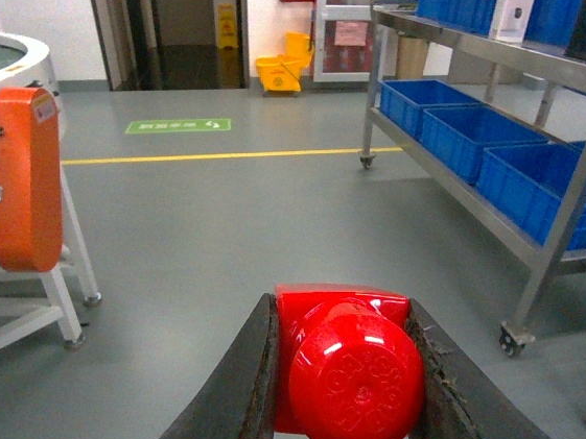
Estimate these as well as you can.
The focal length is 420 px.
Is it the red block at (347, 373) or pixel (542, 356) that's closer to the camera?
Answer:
The red block at (347, 373)
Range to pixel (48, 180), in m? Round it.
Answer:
1.04m
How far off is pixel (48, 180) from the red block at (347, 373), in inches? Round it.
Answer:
45in
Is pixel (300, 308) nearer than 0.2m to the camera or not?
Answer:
Yes
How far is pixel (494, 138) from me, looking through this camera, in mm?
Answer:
1856mm
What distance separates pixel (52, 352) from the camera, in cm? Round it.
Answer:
135cm
